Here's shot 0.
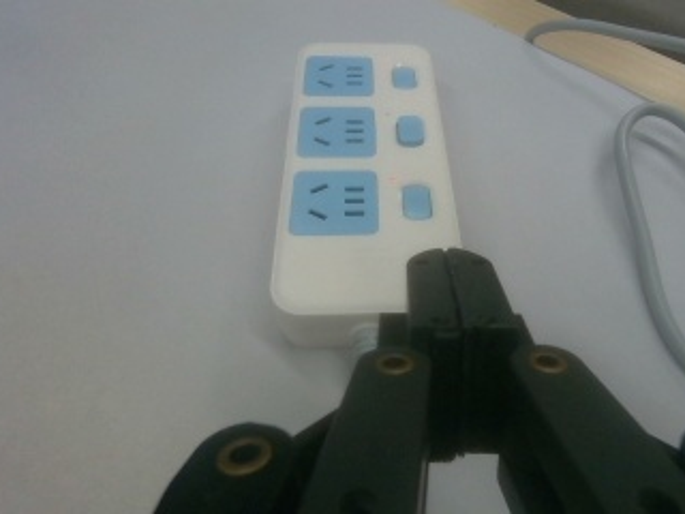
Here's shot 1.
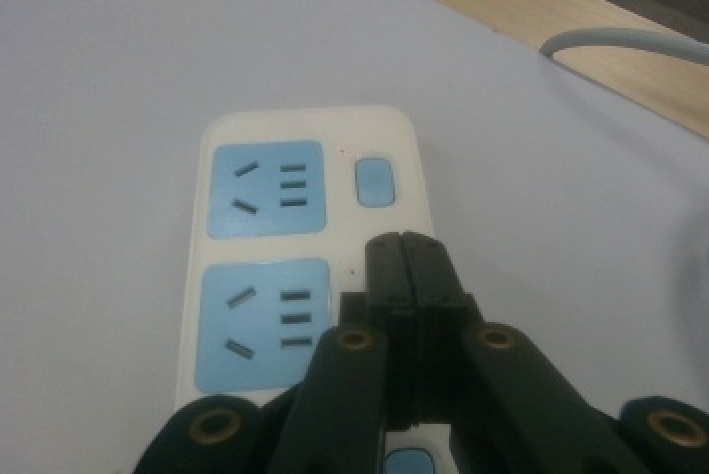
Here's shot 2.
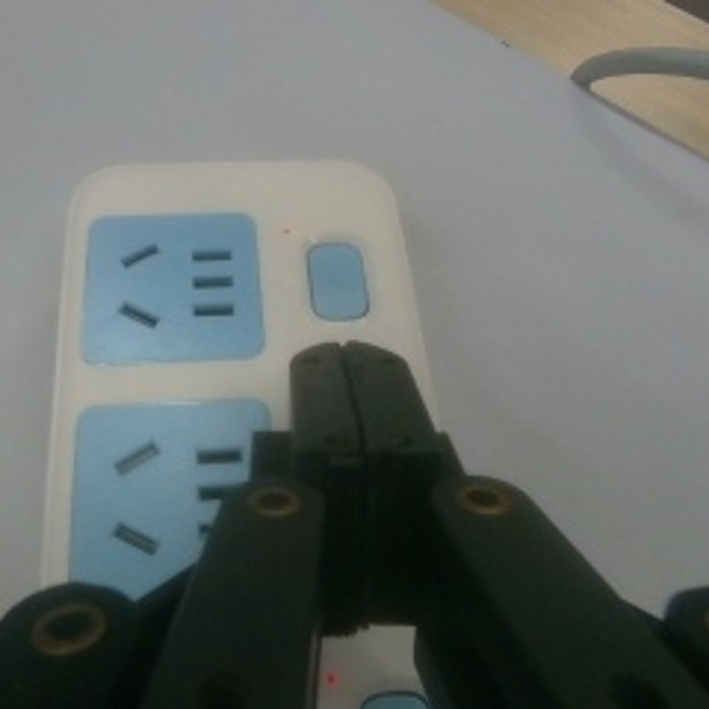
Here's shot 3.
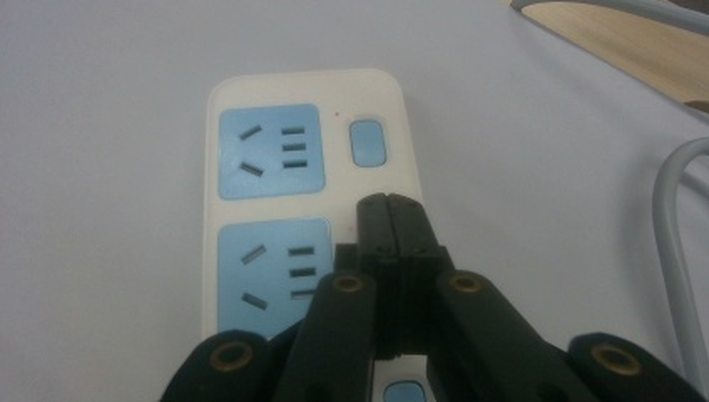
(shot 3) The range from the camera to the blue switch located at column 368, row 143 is 13 centimeters.
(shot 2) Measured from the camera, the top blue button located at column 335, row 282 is 13 centimeters away.
